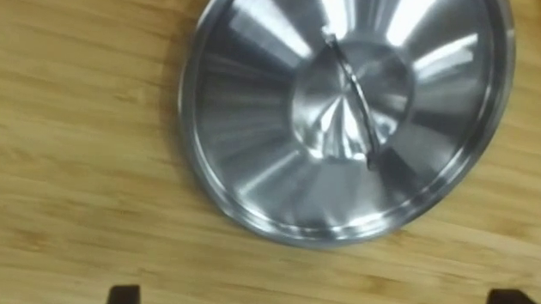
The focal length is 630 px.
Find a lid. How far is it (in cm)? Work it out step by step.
Location: (345, 87)
Endpoints: (181, 83), (510, 83)
Apparent size = 510 − 181 = 329 px
True size ≈ 11.9 cm
Depth = focal length × true size ÷ apparent size = 630 × 11.9 ÷ 329 = 22.8 cm
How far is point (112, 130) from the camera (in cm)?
22.1
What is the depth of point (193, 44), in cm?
20.7
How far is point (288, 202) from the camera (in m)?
0.240
